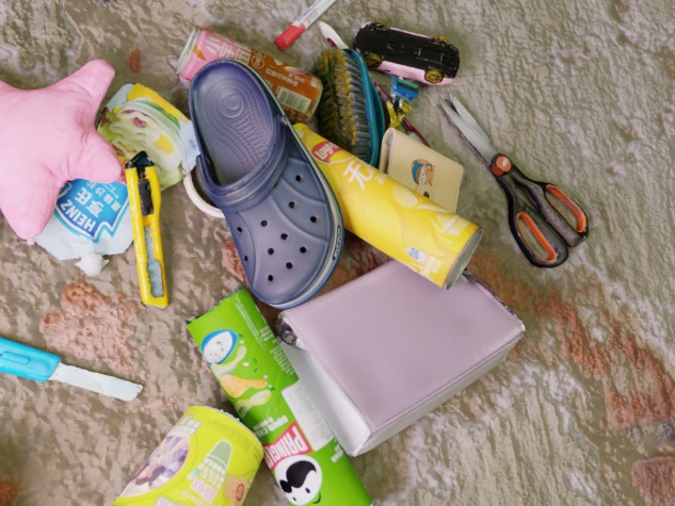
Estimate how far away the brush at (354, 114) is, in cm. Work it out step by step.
Edge pixels: (350, 47), (358, 157)
True size parallel to the image plane ≈ 11.8 cm
Size in pixels = √((358 - 350)² + (157 - 47)²) = 110 px
Focal length ≈ 980 px
Depth = focal length · true size / size in pixels = 980 · 11.8 / 110 = 105.1 cm
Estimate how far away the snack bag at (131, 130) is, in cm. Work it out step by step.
Edge pixels: (168, 102), (79, 268)
True size parallel to the image plane ≈ 18.4 cm
Size in pixels = √((168 - 79)² + (268 - 102)²) = 188 px
Depth = focal length · true size / size in pixels = 980 · 18.4 / 188 = 95.9 cm
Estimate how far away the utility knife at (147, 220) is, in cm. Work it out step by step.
Edge pixels: (138, 152), (158, 307)
True size parallel to the image plane ≈ 14.9 cm
Size in pixels = √((158 - 138)² + (307 - 152)²) = 156 px
Depth = focal length · true size / size in pixels = 980 · 14.9 / 156 = 93.6 cm
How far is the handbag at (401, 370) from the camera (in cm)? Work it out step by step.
Edge pixels: (317, 405), (497, 297)
True size parallel to the image plane ≈ 20.4 cm
Size in pixels = √((497 - 317)² + (405 - 297)²) = 210 px
Depth = focal length · true size / size in pixels = 980 · 20.4 / 210 = 95.2 cm
